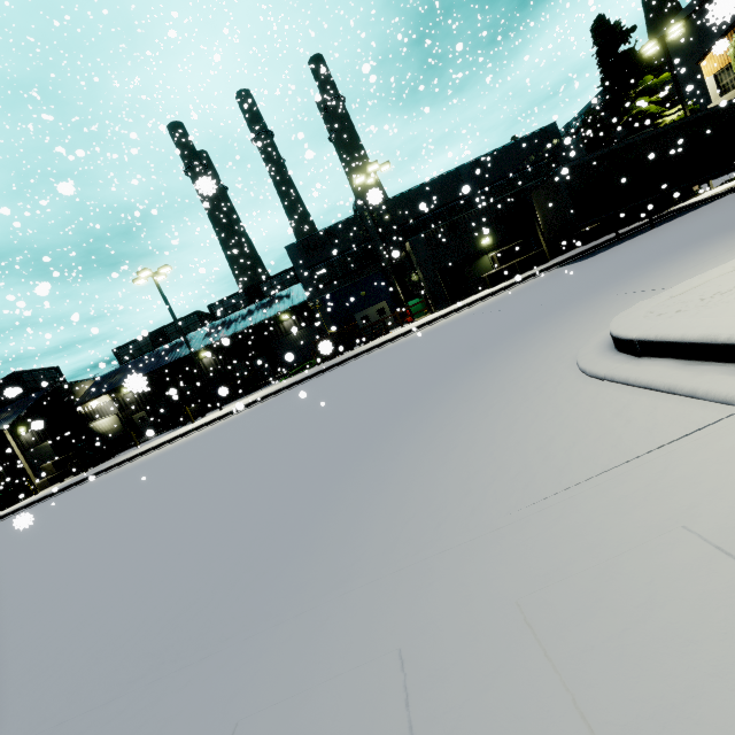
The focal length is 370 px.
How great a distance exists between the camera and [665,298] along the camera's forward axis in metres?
4.18

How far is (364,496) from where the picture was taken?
336 centimetres

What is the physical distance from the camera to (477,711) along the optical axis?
1318 millimetres

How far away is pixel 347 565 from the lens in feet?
8.16

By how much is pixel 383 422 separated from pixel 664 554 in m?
4.09

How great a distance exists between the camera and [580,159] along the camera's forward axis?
53.0ft

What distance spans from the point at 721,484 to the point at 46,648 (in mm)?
5174

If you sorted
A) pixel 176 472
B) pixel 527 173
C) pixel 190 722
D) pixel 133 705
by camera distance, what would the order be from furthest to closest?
pixel 527 173 → pixel 176 472 → pixel 133 705 → pixel 190 722

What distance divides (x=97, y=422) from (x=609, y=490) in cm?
4453

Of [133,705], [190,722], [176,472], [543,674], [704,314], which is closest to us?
[543,674]

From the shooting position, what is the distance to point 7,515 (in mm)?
20172

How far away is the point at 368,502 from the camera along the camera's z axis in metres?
3.22

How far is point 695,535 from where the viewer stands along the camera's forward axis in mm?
1587

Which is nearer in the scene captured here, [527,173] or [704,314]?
[704,314]

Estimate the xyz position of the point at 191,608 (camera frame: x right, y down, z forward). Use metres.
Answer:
(-1.37, 1.87, 2.85)

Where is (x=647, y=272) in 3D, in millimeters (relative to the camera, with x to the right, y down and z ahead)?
(5844, -1980, 7680)

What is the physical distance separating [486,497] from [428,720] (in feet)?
4.49

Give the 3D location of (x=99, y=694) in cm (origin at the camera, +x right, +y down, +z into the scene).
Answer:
(-171, 208, 234)

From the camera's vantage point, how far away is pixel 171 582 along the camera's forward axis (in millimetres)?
3420

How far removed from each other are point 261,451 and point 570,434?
19.7ft

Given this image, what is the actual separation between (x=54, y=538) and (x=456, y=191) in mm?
33039

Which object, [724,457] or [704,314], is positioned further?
[704,314]

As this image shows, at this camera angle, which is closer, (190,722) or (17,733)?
(190,722)
